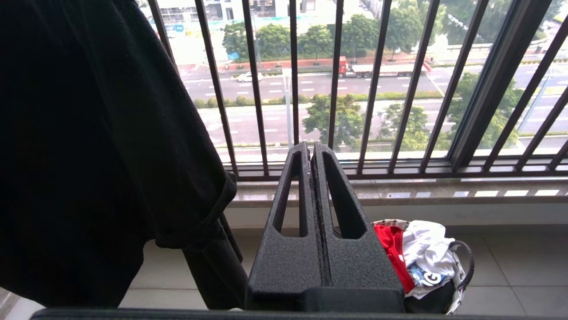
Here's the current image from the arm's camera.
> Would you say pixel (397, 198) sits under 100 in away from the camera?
yes
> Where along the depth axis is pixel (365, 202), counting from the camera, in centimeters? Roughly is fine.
Somewhere near 126 cm.
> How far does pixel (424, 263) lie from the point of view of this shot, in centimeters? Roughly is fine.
Its depth is about 84 cm.
